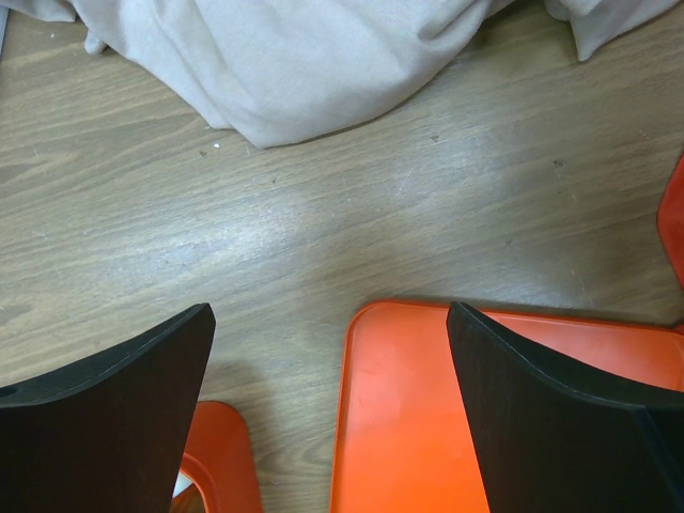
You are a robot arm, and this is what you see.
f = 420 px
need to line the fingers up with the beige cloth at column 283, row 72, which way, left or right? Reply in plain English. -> Relative to my fingers, the beige cloth at column 283, row 72 is on my left.
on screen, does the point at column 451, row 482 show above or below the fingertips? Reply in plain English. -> In the photo, the point at column 451, row 482 is below the fingertips.
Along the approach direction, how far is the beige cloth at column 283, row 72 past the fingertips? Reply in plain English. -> Along the tool axis, the beige cloth at column 283, row 72 sits beyond the tool tip by 111 mm.
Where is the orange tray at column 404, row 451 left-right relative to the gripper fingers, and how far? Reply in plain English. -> For the fingers to line up with the orange tray at column 404, row 451, the hand should shift 41 mm to the right.
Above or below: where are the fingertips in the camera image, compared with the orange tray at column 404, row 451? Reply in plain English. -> In the camera image, the fingertips are above the orange tray at column 404, row 451.
